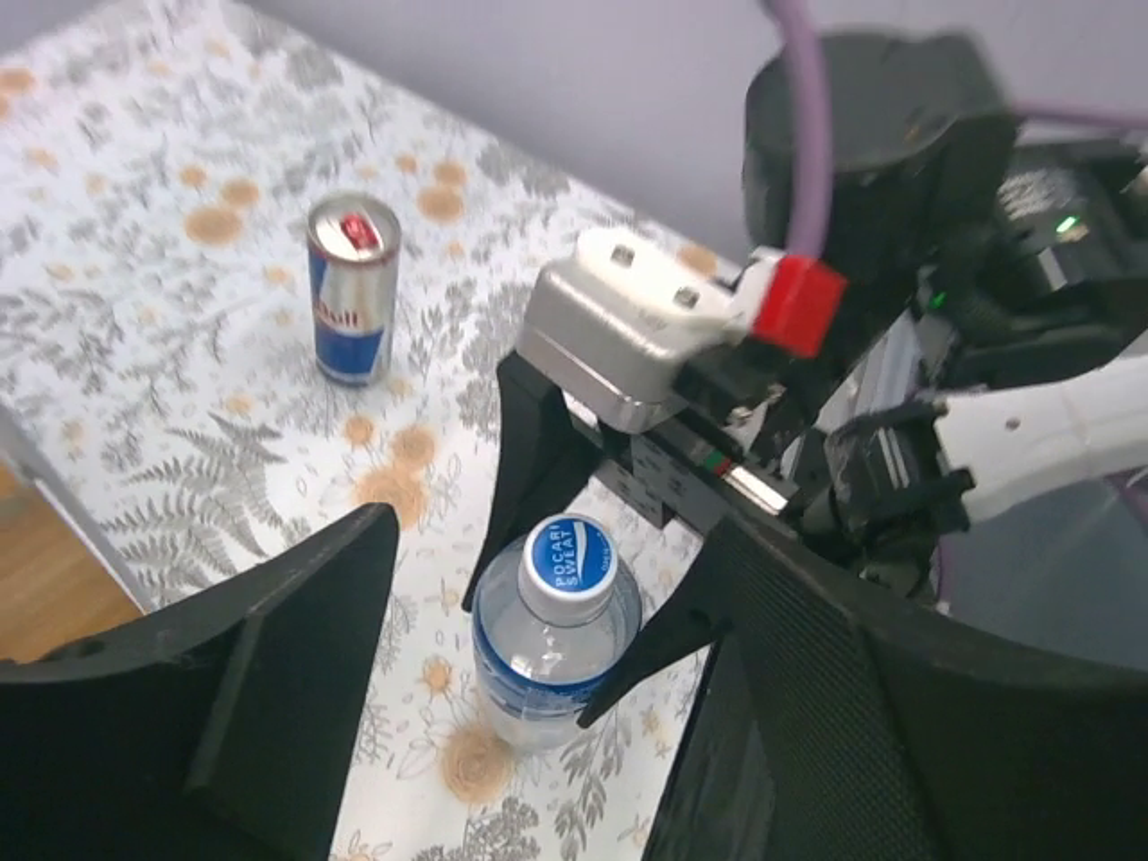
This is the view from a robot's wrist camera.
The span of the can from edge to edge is 0.049 m.
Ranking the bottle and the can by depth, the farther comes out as the can.
